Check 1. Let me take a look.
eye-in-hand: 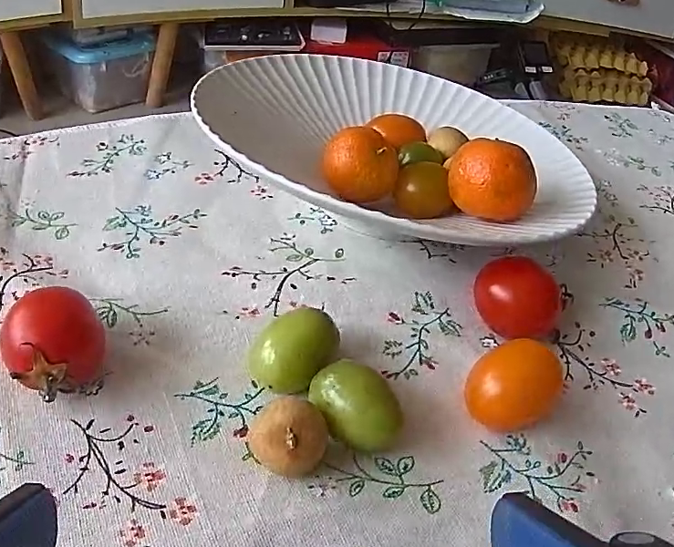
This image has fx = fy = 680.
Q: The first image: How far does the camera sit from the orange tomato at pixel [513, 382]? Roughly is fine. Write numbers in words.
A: Two hundred twenty-seven millimetres
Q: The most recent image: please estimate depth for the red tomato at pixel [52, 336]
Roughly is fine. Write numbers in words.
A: Two hundred thirteen millimetres
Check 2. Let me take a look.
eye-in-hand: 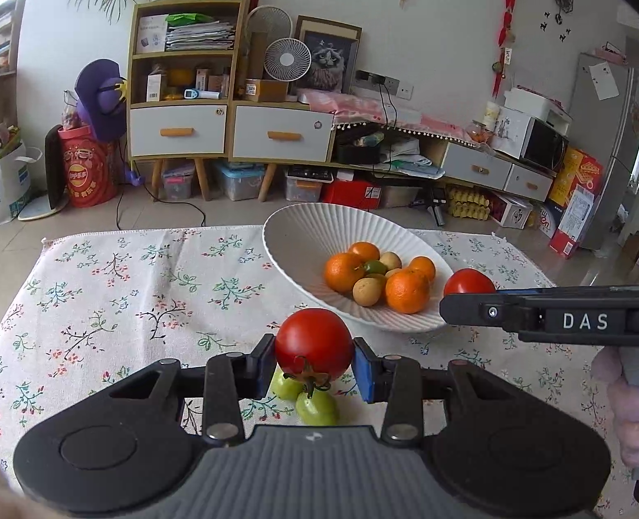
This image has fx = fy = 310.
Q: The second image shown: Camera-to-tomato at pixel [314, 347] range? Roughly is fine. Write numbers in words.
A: One hundred twenty-eight millimetres
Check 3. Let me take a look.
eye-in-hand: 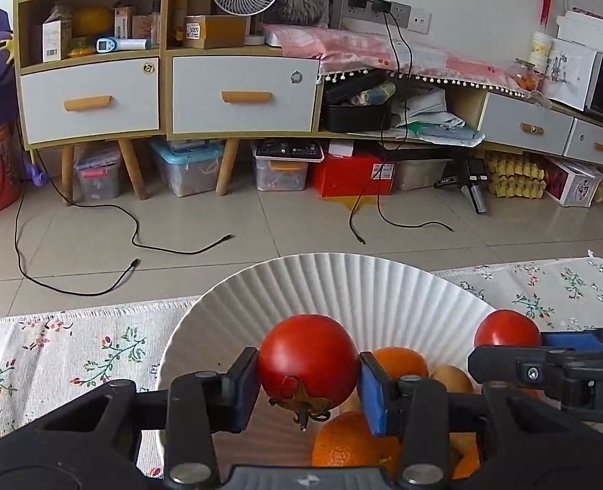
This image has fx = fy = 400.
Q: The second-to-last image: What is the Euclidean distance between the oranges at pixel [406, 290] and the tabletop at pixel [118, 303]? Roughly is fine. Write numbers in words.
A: Two hundred sixty-three millimetres
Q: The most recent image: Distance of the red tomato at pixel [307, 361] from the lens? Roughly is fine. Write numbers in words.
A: One hundred twenty-nine millimetres
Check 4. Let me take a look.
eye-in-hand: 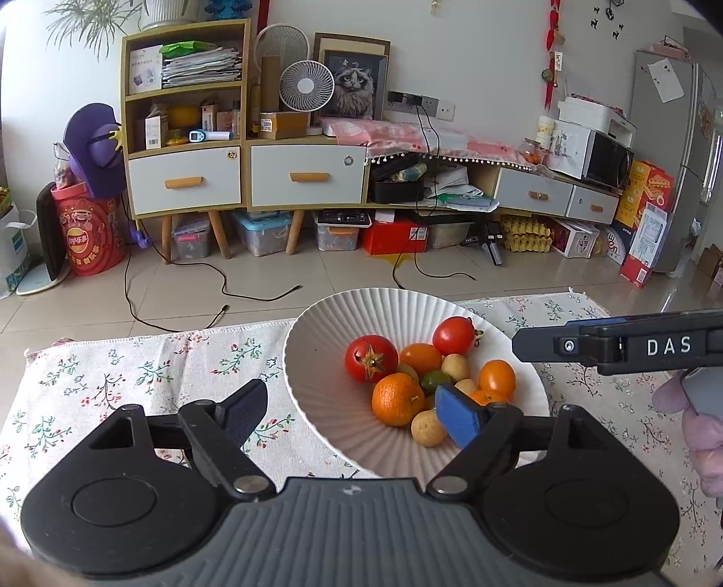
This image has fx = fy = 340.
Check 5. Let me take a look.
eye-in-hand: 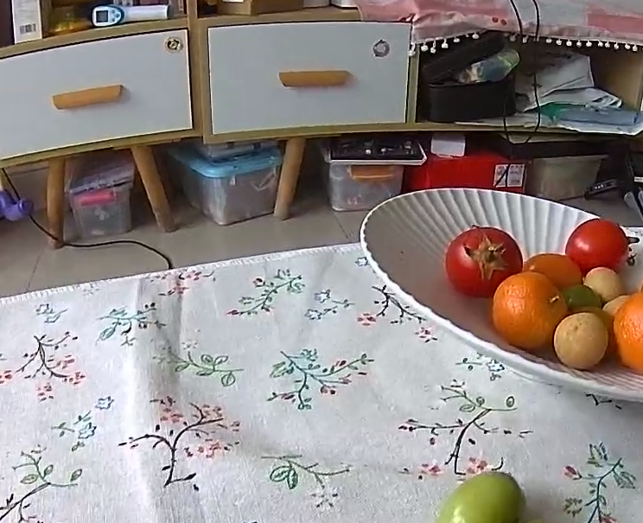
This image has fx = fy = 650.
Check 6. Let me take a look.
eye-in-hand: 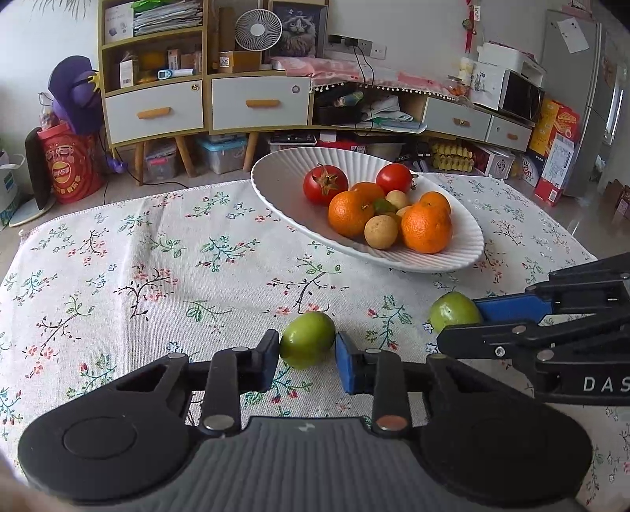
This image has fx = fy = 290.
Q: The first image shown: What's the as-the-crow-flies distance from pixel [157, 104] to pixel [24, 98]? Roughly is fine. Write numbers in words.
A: Two hundred forty-eight millimetres
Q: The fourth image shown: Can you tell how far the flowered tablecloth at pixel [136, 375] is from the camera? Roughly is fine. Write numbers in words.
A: Two hundred fifty-two millimetres
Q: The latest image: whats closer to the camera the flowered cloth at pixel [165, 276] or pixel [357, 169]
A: The flowered cloth at pixel [165, 276]
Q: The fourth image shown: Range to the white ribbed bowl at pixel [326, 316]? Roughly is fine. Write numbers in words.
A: Two hundred seventy-five millimetres
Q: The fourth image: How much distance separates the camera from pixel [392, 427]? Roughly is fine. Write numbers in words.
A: Two hundred twenty-three millimetres
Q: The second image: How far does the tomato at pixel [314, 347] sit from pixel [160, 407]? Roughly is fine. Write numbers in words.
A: Seventy-six millimetres
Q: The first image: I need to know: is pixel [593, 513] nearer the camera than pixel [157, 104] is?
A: Yes
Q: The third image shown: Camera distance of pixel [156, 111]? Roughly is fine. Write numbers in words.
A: Eight hundred sixty-three millimetres
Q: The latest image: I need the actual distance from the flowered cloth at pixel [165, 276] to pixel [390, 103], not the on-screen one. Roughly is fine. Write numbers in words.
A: One thousand two hundred twenty-eight millimetres
